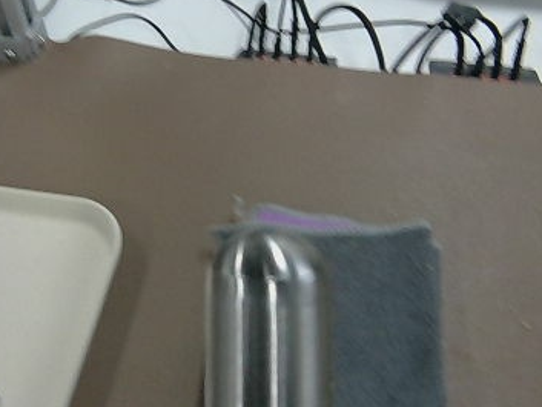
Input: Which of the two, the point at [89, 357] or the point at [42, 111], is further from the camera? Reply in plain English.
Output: The point at [42, 111] is the farther one.
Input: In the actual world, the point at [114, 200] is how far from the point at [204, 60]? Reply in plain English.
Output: Around 139 mm, point to point.
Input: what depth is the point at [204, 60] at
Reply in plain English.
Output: That's 526 mm.
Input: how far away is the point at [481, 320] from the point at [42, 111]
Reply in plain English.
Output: Estimated: 319 mm.
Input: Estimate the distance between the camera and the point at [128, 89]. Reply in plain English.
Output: The camera is 509 mm from the point at [128, 89].
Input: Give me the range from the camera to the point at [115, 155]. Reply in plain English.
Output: Close to 473 mm.
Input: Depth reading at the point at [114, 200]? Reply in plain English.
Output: Roughly 453 mm.
